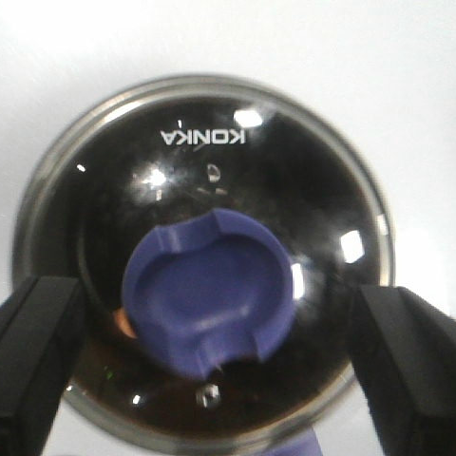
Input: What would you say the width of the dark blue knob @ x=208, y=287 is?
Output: 0.061 m
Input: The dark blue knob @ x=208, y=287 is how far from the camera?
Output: 0.172 m
